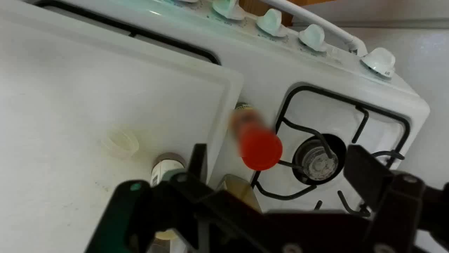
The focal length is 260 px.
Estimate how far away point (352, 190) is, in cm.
47.8
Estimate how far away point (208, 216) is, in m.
0.090
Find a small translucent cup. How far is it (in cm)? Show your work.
Pixel: (121, 143)
Edge pixels: (112, 130), (131, 157)
Size in pixels = sqrt((131 - 112)**2 + (157 - 130)**2) = 33 px
Physical size ~ 4.0 cm
Distance = focal length * physical size / size in pixels = 260 * 4.0 / 33 = 31.5 cm
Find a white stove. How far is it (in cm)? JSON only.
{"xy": [259, 79], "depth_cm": 34.3}
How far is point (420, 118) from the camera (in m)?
0.405
